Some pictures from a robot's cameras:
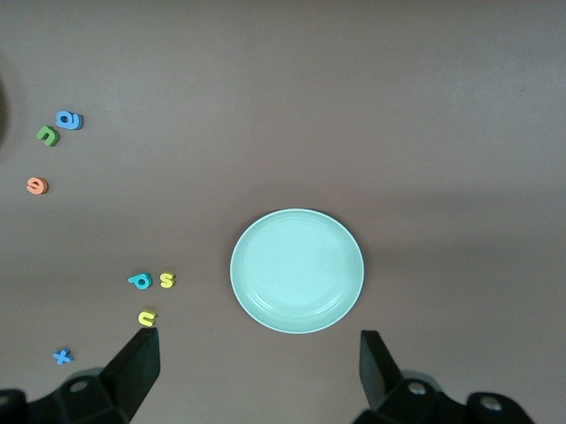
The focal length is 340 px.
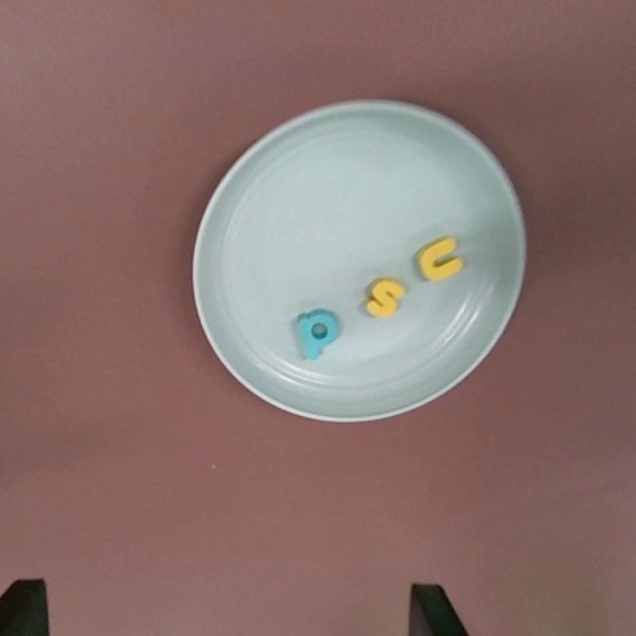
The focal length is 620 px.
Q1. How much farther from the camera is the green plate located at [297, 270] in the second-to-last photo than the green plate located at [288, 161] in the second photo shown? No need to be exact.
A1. 18 centimeters

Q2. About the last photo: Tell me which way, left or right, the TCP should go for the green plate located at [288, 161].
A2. right

